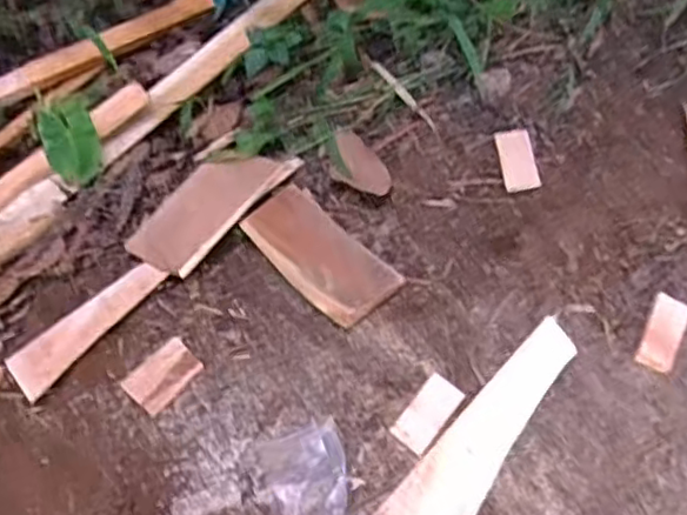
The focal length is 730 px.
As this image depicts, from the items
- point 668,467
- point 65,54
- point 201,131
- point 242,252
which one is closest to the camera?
point 668,467

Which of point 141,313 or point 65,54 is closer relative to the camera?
point 141,313

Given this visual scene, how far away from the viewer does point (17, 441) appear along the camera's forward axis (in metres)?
0.714

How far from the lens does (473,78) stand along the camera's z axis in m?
0.880

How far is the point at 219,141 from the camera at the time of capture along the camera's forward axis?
0.987 meters

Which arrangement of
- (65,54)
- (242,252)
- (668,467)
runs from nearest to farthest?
(668,467) → (242,252) → (65,54)

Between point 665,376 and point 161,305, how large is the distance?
516mm

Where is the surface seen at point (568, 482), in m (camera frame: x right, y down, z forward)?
(0.211, 0.211, 0.693)

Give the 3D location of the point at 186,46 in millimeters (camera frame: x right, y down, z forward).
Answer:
(-245, -329, 1137)

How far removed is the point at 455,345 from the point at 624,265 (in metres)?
0.196

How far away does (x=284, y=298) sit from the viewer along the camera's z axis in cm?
77.7

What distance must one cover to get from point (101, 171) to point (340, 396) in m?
0.475

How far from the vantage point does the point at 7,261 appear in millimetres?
903

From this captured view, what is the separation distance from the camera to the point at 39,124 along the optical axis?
3.172ft

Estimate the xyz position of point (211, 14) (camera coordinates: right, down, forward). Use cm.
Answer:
(-21.9, -40.2, 121.0)

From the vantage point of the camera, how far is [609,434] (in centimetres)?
70.9

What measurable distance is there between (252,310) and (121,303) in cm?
14.2

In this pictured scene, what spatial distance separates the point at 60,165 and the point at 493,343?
60.2 cm

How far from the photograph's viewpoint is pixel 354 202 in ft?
2.732

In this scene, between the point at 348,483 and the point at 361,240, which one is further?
the point at 361,240

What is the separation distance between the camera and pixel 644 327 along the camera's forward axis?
29.25 inches

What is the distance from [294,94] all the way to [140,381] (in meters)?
0.495

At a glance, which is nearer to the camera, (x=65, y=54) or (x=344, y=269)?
(x=344, y=269)
